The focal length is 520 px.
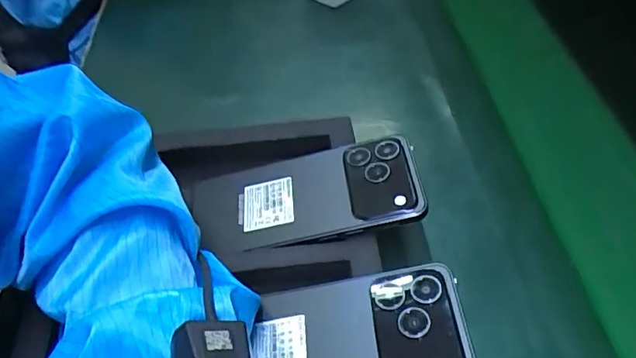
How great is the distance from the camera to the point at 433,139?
1.444ft

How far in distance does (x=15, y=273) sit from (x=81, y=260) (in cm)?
4.6

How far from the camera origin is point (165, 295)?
0.813ft

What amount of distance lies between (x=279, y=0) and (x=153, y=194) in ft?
1.38

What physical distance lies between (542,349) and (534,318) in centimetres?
2.0

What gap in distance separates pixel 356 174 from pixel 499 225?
0.11 metres

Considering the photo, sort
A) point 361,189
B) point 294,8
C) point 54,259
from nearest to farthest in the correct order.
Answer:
point 54,259
point 361,189
point 294,8

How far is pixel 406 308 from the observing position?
283 millimetres

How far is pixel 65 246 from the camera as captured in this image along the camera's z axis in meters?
0.27

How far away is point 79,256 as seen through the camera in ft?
0.87

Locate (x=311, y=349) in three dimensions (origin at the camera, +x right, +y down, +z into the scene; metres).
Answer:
(-0.004, 0.093, 0.284)

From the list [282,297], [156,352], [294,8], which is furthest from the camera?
[294,8]

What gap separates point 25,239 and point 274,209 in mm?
148

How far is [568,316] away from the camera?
327 mm

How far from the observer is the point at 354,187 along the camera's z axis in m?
0.35

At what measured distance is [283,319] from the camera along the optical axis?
0.982ft

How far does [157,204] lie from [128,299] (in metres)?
0.06

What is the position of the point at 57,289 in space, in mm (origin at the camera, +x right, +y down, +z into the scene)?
(-129, 55, 258)

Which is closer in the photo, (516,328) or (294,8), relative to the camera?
(516,328)

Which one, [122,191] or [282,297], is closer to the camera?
[122,191]

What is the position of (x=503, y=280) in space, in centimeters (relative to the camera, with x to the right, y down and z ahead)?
(12.2, 6.6, 34.2)

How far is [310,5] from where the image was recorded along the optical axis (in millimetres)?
591

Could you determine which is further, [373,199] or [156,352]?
[373,199]
